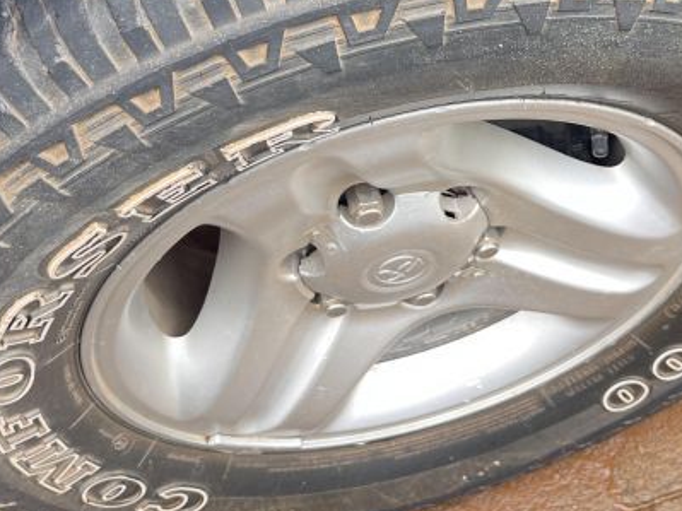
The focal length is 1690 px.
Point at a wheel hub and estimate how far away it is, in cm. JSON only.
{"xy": [399, 274], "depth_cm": 118.8}
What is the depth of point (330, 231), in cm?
112.4
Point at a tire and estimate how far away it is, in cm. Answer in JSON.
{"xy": [311, 24], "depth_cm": 97.4}
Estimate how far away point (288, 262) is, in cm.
115.1
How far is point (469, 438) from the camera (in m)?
1.339
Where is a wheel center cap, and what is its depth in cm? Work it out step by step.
Location: (393, 248)
Opposite edges: (301, 277), (484, 217)
Span in the image = √((484 - 301)² + (277 - 217)²) = 193 px
Real span ≈ 13.2 cm
Distance = focal length · real span / span in the image = 1690 · 13.2 / 193 = 115.6 cm
